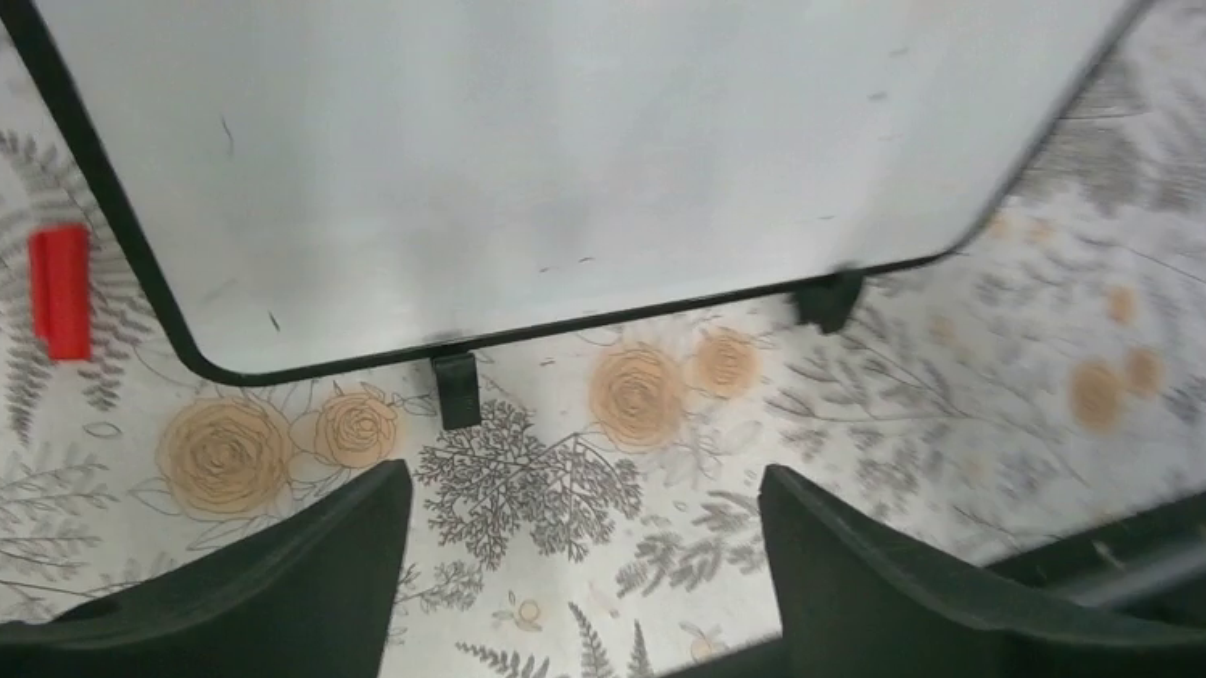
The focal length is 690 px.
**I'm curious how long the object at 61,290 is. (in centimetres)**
4.1

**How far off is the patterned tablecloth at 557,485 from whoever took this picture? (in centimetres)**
26.0

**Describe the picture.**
A white board with a black border lies on a surface with a flower and leaf pattern, with a red object to its left and two dark gripper fingers in the foreground.

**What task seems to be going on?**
The gripper seems to be approaching or working with the white board.

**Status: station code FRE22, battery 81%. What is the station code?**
The station code is FRE22.

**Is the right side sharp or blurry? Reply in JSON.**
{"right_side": "blurry"}

